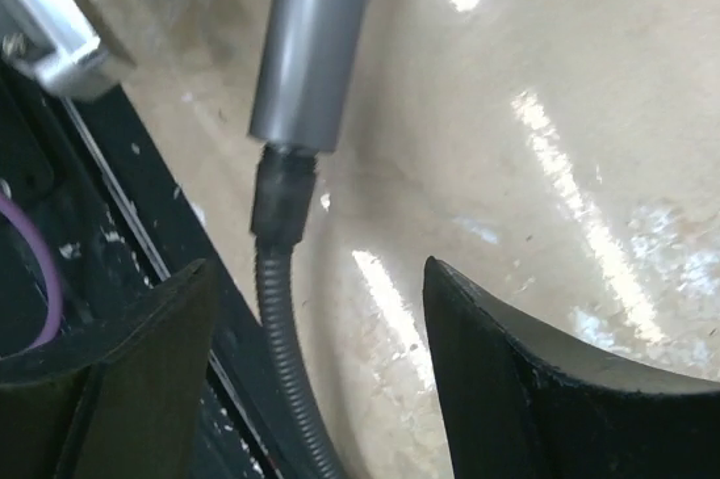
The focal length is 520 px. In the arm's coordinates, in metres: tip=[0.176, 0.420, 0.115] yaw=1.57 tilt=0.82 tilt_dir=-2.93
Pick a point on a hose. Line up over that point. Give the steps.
Hose: pixel (287, 372)
Where the gripper would land: (366, 230)
Error right in the picture ≈ -0.024 m
Error up in the picture ≈ -0.051 m
Picture right, in the arm's axes = (cos(yaw), sin(yaw)) = (cos(1.57), sin(1.57)) = (0.001, 1.000)
Picture up, in the arm's axes = (-sin(yaw), cos(yaw)) = (-1.000, 0.001)
Move = error right · picture right + error up · picture up = -0.024 · (0.001, 1.000) + (-0.051) · (-1.000, 0.001) = (0.051, -0.024) m
Goal = tip + move = (0.176, 0.420) + (0.051, -0.024) = (0.227, 0.396) m
Length of the move = √(0.051² + (-0.024)²) = 0.056 m
Lined up to begin with (within 0.02 m)? 0.056 ≥ 0.02, so no
